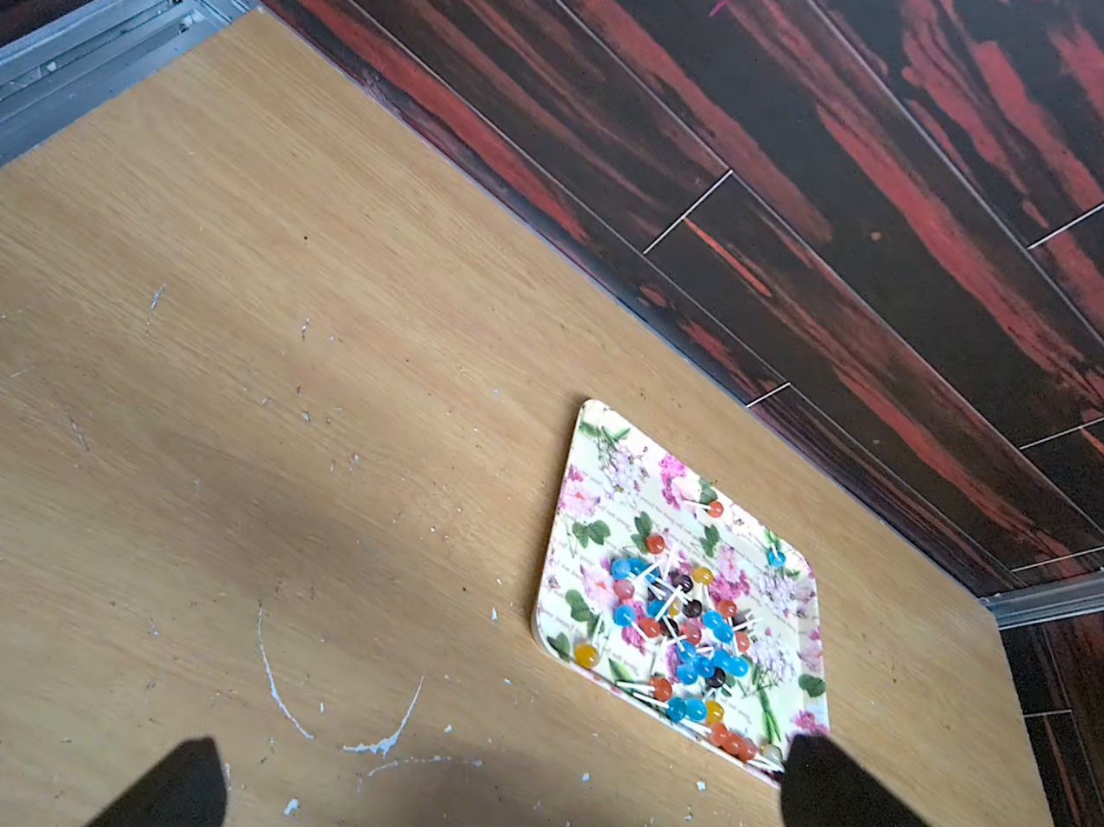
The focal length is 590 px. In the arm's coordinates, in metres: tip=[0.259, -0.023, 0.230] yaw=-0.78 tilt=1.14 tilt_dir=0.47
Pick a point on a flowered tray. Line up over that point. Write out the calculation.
Flowered tray: at (676, 610)
Where the gripper would land: (202, 811)
Offset right in the picture ≈ 0.307 m
Offset up in the picture ≈ 0.129 m
Picture right, in the arm's axes = (cos(yaw), sin(yaw)) = (cos(-0.78), sin(-0.78)) = (0.711, -0.703)
Picture up, in the arm's axes = (-sin(yaw), cos(yaw)) = (0.703, 0.711)
Move = offset right × picture right + offset up × picture up = 0.307 × (0.711, -0.703) + 0.129 × (0.703, 0.711) = (0.309, -0.124) m
New position = tip + move = (0.259, -0.023) + (0.309, -0.124) = (0.568, -0.147) m
Length of the move = √(0.309² + (-0.124)²) = 0.333 m
Lined up already (within 0.02 m)? 0.333 ≥ 0.02, so no
